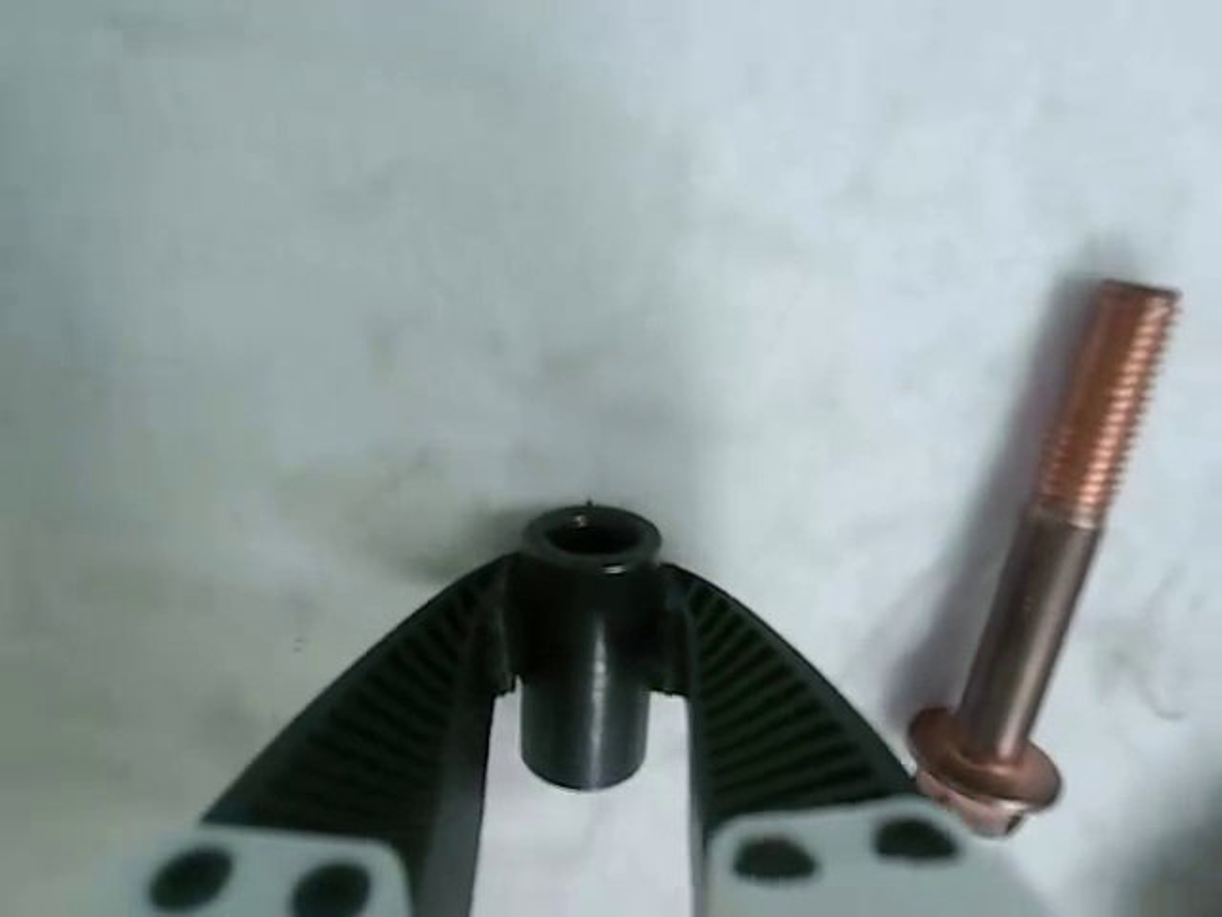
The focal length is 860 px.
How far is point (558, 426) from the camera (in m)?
0.128
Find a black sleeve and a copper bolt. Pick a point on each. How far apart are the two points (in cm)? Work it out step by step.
Black sleeve: at (589, 660), depth ~ 12.3 cm
Copper bolt: at (1041, 574), depth ~ 12.8 cm
Gap across the image ~ 6.8 cm
Depth gap = 12.8 - 12.3 = 0.5 cm
Total distance = sqrt(gap across the image**2 + depth gap**2) = sqrt(6.8**2 + 0.5**2) = 6.8 cm
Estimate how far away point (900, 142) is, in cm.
11.2
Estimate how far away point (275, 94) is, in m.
0.109
